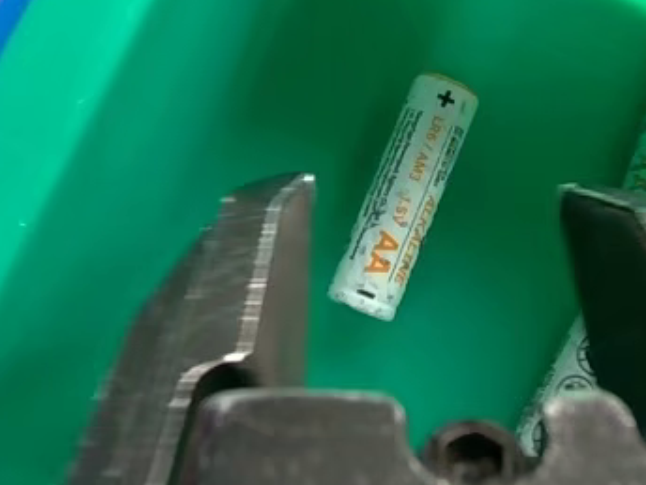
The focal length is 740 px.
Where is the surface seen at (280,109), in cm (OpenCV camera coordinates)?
(-0.9, -2.8, 15.8)

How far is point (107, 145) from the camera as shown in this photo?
0.295 ft

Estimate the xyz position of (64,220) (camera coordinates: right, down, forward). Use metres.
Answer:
(-0.029, -0.003, 0.087)

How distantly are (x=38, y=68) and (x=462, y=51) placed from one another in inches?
4.06

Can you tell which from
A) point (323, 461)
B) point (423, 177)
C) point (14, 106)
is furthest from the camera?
point (423, 177)

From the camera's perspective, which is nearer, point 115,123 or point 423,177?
point 115,123

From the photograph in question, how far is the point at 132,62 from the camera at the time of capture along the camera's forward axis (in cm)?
8.5

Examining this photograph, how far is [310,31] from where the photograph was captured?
0.520 feet

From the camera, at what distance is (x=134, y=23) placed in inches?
3.23

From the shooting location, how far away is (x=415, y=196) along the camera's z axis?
0.496 feet

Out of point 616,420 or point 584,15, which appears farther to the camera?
point 584,15

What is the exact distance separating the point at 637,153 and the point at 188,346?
122 millimetres

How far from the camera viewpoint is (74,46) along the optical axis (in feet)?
0.267

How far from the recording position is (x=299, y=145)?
0.158m

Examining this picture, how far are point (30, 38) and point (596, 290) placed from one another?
7.1 centimetres

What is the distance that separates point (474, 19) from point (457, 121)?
2.6cm

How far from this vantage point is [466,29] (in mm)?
160

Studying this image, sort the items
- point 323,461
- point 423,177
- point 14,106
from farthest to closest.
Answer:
point 423,177 > point 14,106 > point 323,461

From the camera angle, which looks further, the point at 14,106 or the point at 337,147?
the point at 337,147

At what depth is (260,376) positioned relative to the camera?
0.207 feet

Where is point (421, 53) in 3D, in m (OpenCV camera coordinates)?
(0.022, -0.042, 0.160)

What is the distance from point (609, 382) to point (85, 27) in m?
0.071
